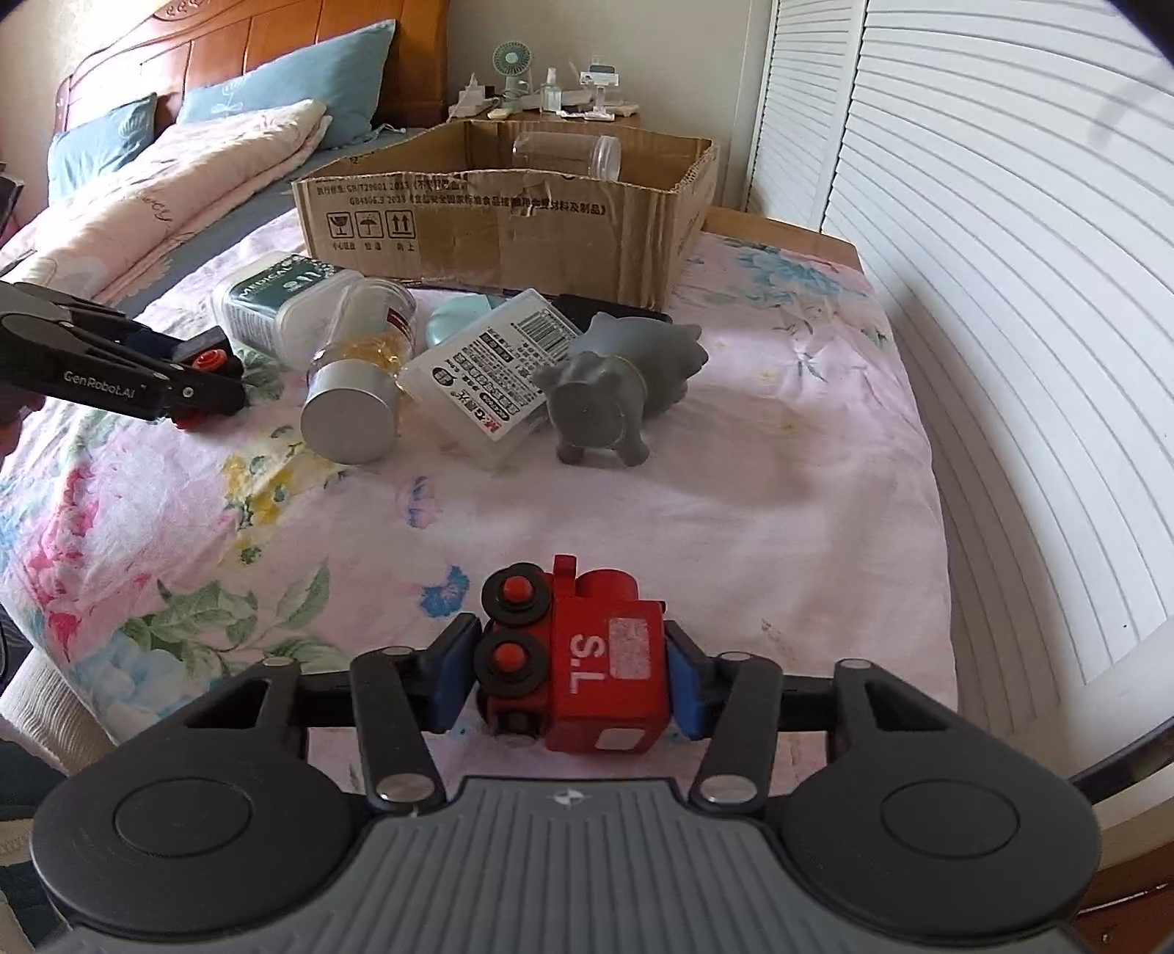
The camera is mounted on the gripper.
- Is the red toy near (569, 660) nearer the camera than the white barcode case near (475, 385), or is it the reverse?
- the red toy
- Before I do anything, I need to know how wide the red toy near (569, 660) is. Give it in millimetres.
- ~43 millimetres
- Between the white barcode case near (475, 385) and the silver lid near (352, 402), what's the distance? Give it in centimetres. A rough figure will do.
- ~5 centimetres
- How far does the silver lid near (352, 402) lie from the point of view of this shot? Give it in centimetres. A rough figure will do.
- ~19 centimetres
